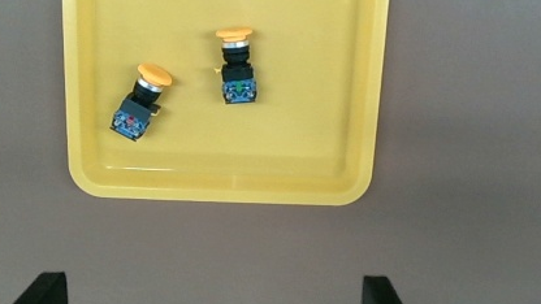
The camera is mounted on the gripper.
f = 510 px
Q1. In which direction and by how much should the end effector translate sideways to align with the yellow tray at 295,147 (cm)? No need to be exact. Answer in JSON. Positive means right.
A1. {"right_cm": 6}

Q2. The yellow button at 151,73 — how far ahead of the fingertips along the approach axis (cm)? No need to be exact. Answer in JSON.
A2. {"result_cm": 37}

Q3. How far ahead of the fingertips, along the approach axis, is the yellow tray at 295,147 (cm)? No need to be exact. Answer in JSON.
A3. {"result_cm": 41}

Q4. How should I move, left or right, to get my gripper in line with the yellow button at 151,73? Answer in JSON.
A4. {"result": "left"}

